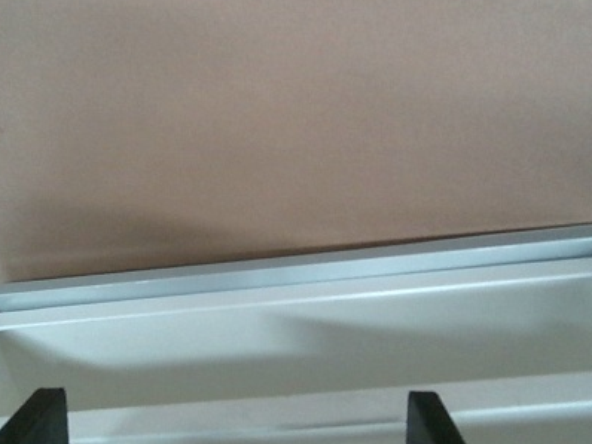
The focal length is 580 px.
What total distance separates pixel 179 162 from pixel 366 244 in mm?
84

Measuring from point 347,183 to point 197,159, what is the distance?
0.060m

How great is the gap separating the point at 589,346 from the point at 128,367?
0.185 m

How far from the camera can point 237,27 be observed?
203 millimetres

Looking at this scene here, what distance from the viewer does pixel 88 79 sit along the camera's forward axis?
21.2cm

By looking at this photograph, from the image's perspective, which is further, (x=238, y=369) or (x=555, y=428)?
(x=238, y=369)

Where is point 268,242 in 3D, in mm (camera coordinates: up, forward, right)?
(-9, 242, -12)

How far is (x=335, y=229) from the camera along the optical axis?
23.8 cm

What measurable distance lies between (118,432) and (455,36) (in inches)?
6.70

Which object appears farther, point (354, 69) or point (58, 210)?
point (58, 210)

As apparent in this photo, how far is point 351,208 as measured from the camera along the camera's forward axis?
0.767ft

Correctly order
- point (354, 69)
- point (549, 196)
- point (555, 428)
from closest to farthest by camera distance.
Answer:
point (555, 428) → point (354, 69) → point (549, 196)

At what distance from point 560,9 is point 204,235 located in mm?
157

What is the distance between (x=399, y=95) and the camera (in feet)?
0.700

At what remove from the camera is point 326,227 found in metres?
0.238

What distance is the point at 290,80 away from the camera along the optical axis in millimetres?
211

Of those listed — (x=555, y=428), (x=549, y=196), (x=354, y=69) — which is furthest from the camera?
(x=549, y=196)

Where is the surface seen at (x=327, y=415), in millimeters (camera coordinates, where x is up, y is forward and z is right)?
(-54, 164, 9)

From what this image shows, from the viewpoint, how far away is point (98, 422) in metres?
0.169

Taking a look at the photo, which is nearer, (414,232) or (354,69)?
(354,69)

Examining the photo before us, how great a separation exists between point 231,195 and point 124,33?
7.4 cm

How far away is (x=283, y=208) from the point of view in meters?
0.234

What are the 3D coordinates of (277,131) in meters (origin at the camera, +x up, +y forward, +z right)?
(0.035, 0.220, -0.007)
